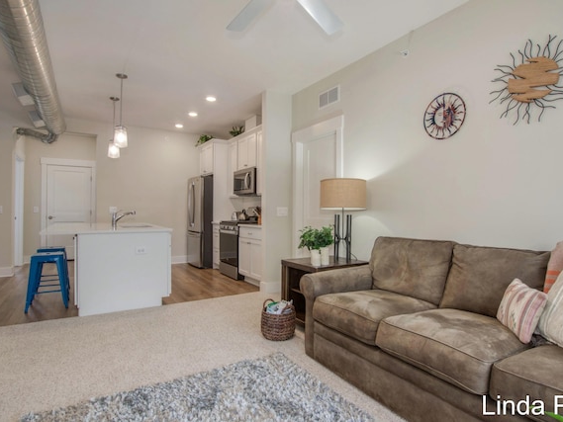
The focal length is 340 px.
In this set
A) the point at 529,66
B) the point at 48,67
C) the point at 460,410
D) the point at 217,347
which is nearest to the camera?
the point at 460,410

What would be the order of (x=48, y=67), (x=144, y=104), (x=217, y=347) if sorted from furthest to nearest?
(x=144, y=104) > (x=48, y=67) > (x=217, y=347)

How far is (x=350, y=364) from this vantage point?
82.2 inches

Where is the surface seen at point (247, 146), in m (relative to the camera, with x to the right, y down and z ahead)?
(-0.54, -1.03, 5.40)

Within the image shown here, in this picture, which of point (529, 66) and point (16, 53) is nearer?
point (529, 66)

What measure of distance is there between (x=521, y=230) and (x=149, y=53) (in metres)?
3.62

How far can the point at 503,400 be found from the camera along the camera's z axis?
132 centimetres

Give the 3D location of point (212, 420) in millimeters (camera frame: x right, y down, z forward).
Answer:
(-351, 1066, 1716)

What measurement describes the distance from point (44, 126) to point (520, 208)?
20.8 feet

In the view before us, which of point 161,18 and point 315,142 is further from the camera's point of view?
point 315,142

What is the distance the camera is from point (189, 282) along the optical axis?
5.03 metres

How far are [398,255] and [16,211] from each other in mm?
6732

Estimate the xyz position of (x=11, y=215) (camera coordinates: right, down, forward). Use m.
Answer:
(-4.31, 0.08, 5.44)

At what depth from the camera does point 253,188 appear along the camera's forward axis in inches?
205

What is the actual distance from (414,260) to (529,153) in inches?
40.7

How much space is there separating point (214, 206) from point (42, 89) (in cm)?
312

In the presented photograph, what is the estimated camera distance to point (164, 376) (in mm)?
2222

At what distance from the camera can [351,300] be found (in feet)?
7.34

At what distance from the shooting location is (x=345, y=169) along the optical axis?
367 centimetres

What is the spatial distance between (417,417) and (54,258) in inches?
143

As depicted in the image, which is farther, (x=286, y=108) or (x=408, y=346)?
(x=286, y=108)

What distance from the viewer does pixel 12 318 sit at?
3.35 metres

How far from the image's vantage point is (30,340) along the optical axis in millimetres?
2811
